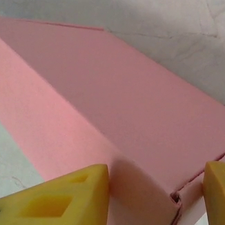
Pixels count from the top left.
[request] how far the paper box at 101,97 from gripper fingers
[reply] About 4.5 cm straight-line.
